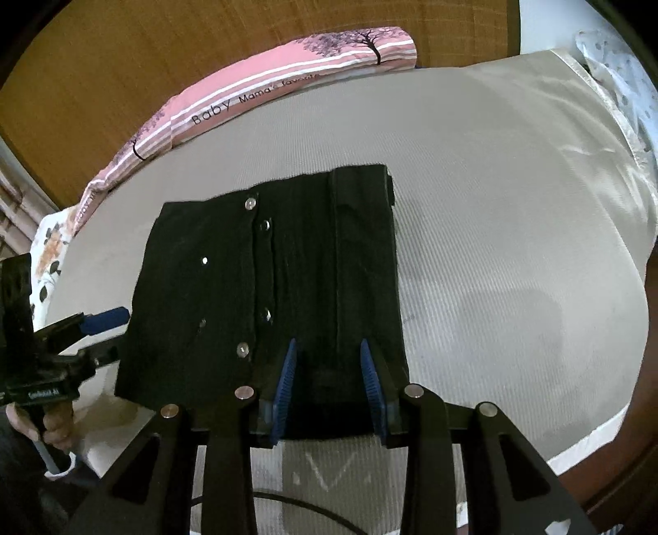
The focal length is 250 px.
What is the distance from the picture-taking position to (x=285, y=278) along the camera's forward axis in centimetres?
15.1

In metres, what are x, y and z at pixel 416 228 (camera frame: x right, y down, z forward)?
(0.075, -0.042, 0.198)

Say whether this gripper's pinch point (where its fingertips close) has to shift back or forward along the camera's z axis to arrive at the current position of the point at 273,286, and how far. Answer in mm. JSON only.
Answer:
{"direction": "forward", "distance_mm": 22}

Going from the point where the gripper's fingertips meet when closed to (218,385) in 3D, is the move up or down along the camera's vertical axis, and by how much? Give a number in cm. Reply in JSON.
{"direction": "down", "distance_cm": 3.4}

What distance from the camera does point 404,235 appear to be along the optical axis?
0.651 ft

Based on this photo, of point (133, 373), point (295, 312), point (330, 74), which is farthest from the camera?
point (330, 74)

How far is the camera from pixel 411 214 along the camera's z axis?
20.5 cm

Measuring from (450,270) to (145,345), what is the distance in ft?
0.837

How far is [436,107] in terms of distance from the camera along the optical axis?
0.913 ft

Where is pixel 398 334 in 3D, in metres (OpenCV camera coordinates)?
(0.037, 0.028, 0.125)

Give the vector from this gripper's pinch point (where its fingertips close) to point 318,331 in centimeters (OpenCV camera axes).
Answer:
(-0.5, -0.8, 0.5)

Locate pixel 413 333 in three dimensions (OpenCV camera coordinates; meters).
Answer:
(0.060, 0.037, 0.163)

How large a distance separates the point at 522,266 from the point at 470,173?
0.361 feet

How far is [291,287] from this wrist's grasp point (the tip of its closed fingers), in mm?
43

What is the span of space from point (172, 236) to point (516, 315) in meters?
0.300

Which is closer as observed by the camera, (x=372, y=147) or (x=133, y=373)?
(x=133, y=373)

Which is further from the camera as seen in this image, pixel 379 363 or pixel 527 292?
pixel 527 292

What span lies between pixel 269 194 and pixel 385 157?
14.4 cm

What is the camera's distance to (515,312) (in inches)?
5.75

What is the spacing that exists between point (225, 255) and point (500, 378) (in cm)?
21.3

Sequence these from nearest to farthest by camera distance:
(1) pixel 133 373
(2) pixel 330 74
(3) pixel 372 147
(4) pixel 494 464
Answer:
(4) pixel 494 464 → (1) pixel 133 373 → (3) pixel 372 147 → (2) pixel 330 74

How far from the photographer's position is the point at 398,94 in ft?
1.036

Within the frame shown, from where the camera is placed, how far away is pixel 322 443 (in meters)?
0.135

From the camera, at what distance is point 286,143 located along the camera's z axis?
311 mm

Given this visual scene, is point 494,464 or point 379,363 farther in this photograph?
point 379,363

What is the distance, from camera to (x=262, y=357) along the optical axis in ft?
0.464

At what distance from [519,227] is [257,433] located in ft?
0.766
